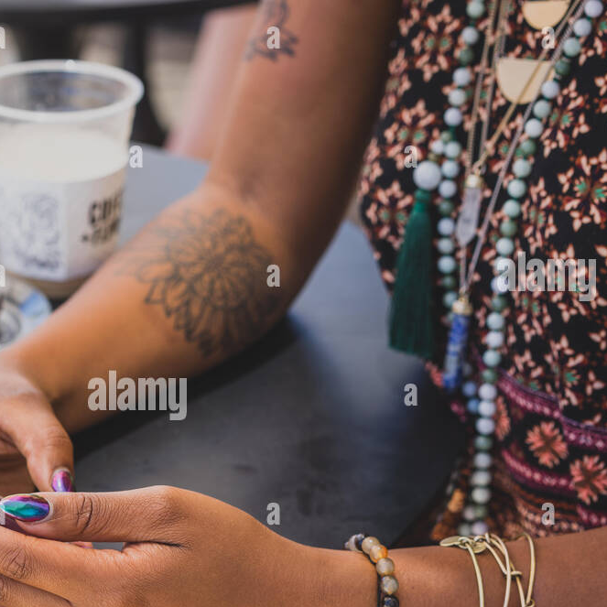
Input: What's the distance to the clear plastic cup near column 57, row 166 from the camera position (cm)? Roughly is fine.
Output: About 94 cm
